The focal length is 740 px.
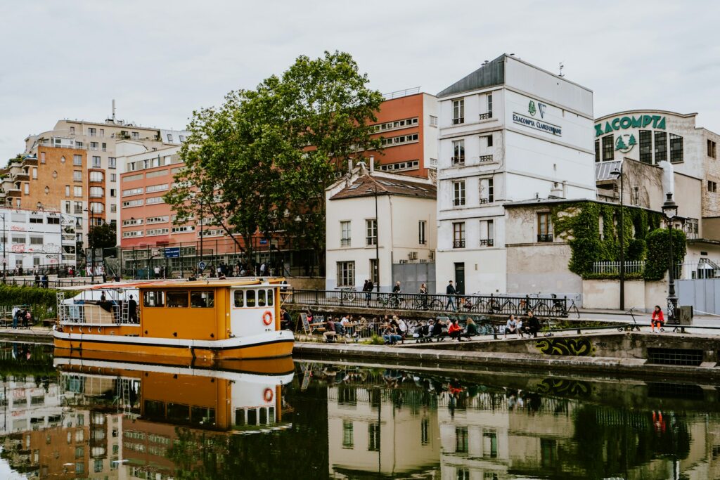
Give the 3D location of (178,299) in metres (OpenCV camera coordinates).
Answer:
(-8.21, 2.68, 33.44)

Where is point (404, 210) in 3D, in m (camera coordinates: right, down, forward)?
(3.05, -2.02, 50.44)

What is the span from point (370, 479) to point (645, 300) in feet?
83.0

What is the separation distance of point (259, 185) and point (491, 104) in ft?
63.1

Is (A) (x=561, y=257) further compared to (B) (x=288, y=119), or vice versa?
(B) (x=288, y=119)

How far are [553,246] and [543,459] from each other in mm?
26145

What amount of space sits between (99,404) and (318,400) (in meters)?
7.41

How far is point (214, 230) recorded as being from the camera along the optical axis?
73438 millimetres

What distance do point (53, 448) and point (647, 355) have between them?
19.9 meters

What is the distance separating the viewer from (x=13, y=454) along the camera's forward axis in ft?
58.2

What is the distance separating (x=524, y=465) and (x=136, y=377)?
18.9 m

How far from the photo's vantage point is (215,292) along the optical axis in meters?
31.5

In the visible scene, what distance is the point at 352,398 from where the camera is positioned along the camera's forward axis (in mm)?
24000

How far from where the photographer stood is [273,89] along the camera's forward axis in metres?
57.2

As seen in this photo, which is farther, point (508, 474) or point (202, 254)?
point (202, 254)

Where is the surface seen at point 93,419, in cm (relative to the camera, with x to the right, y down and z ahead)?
(-802, 539, 2216)

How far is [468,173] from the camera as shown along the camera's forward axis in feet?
152

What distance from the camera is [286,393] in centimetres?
2484

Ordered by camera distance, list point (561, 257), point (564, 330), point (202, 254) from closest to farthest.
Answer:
point (564, 330), point (561, 257), point (202, 254)

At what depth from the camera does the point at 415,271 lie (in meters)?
48.6

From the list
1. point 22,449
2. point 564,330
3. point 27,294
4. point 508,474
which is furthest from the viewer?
point 27,294

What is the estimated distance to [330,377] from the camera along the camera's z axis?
28.5 m

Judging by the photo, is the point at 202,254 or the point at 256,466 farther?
the point at 202,254
